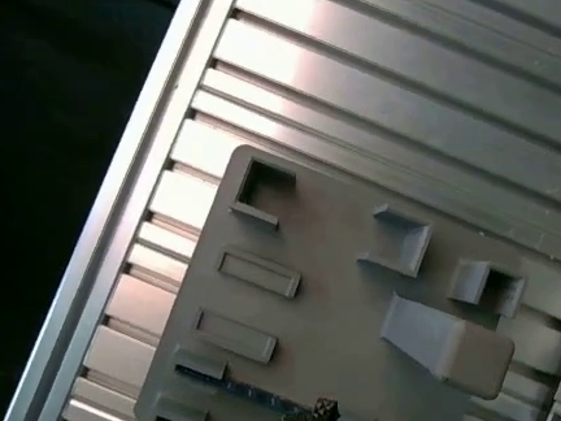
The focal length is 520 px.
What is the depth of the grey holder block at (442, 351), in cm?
22.6
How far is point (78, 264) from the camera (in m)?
0.36
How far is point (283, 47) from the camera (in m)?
0.37
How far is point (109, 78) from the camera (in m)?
1.18
